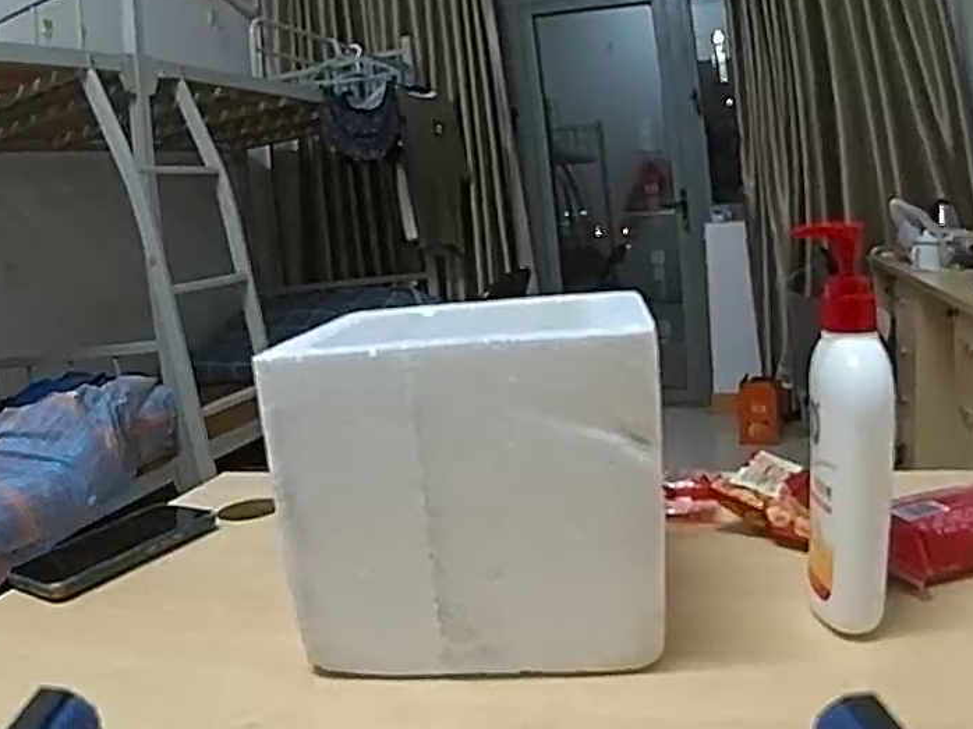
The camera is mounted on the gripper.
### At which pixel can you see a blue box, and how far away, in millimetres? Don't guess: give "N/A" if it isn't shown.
N/A

### From this photo, how wide is the white foam box @ [469, 487], in millimetres? No need to be exact. Leave out the unit. Don't guess: give "N/A" if it isn't shown.
173

### Where in the image can you see the white lotion pump bottle? Don't guess: give "N/A" if it isn't shown.
[849, 452]

### Where in the image do you see a red soft packet, and how far from the camera (in millimetres)? Don't guess: give "N/A" if it isn't shown.
[970, 531], 411 mm

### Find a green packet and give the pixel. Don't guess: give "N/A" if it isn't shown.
N/A

